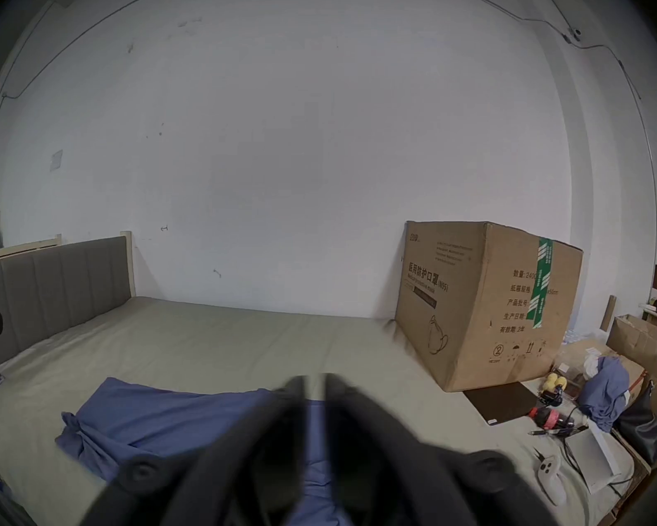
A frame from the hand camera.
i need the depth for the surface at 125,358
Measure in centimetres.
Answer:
It's 52.9cm away.
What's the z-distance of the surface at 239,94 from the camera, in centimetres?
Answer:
97.2cm from the camera.
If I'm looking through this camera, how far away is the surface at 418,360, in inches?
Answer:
The camera is 30.2in from the surface at 418,360.
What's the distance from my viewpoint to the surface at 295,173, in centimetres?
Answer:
The camera is 106.2cm from the surface at 295,173.
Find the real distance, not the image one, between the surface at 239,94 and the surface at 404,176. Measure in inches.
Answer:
approx 37.7in
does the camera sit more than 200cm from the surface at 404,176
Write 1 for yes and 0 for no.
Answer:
0
